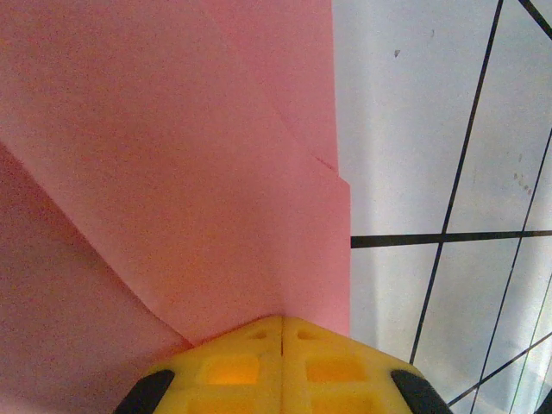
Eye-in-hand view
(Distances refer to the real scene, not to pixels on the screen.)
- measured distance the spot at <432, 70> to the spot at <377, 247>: 6.1 cm
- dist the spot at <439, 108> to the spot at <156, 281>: 10.8 cm
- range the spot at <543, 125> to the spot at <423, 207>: 11.7 cm
